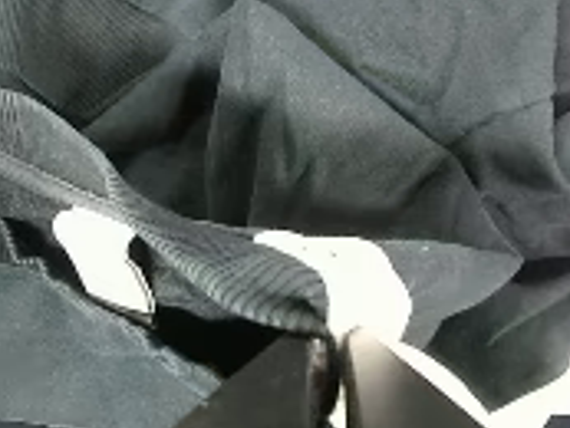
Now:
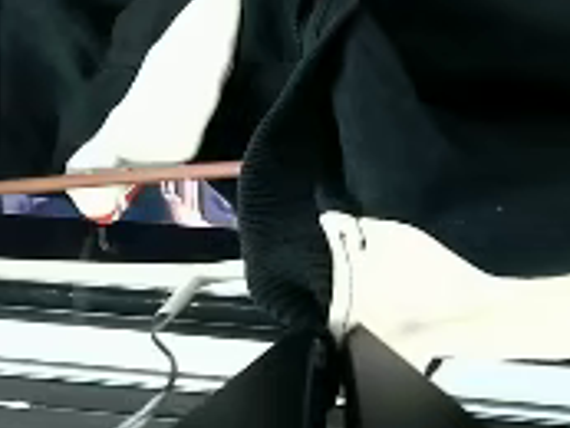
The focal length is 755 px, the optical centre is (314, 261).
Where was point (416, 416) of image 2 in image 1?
on the gripper
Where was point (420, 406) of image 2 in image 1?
on the gripper
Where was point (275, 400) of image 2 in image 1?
on the gripper
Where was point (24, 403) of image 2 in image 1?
out of view
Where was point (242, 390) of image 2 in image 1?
on the gripper
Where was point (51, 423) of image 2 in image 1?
out of view
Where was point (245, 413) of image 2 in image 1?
on the gripper
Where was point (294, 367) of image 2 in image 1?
on the gripper
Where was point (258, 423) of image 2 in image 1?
on the gripper
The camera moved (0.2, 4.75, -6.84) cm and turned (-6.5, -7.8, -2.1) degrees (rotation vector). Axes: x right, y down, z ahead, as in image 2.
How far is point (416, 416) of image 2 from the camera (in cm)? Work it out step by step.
Match in image 1: it moves with the camera, so can't triangulate
Depth by eye ≈ 11.3 cm
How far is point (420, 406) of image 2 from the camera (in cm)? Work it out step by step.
Match in image 1: it moves with the camera, so can't triangulate
Depth by eye ≈ 11.7 cm
